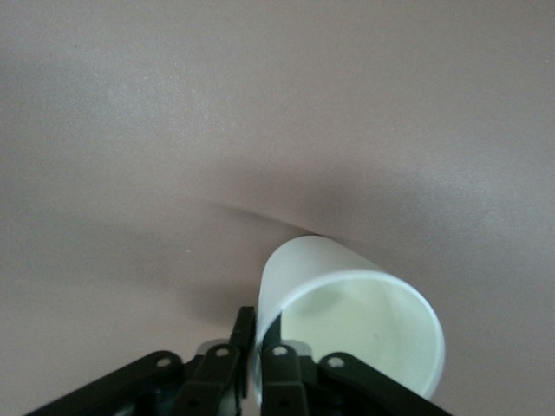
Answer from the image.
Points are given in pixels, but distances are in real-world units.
[INFO] direct distance point <513, 201>–point <303, 308>: 0.150 m.
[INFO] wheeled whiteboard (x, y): No wheeled whiteboard visible.
[INFO] point <186, 152> depth value: 0.195 m.
